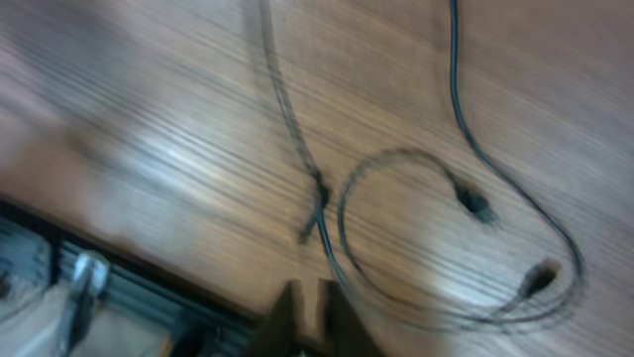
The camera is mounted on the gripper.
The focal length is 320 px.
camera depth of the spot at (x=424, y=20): 7 in.
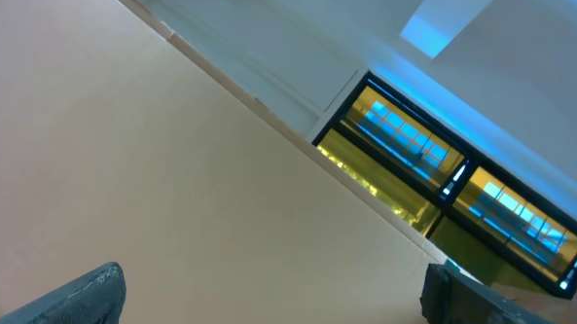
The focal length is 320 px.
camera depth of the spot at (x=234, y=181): 32 in.
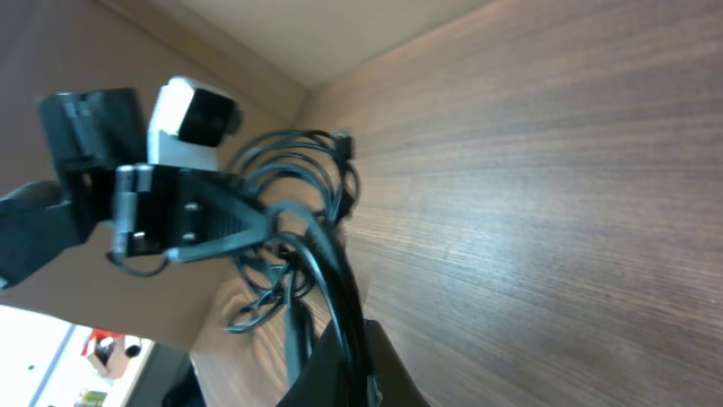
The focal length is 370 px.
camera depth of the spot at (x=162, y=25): 34 in.
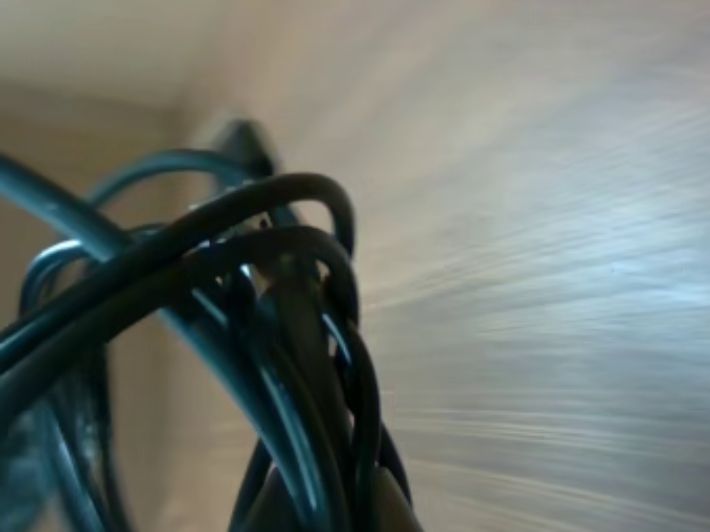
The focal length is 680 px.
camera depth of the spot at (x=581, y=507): 9 in.
